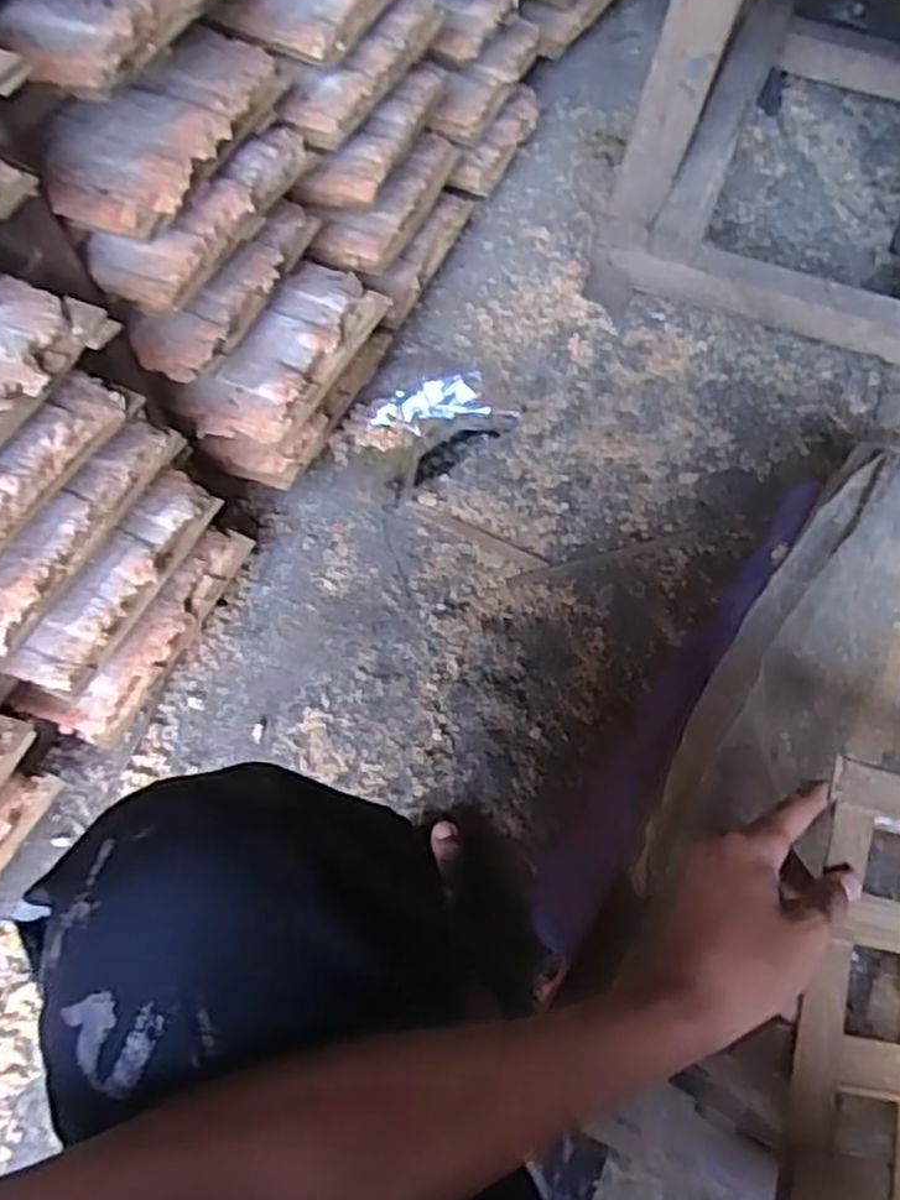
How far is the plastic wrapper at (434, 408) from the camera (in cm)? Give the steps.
Edges: (369, 427), (507, 404)
True span ≈ 16.8 cm
Span in pixels = √((507 − 369)² + (427 − 404)²) = 140 px
Focal length ≈ 900 px
Depth = focal length × true span / span in pixels = 900 × 16.8 / 140 = 108.0 cm
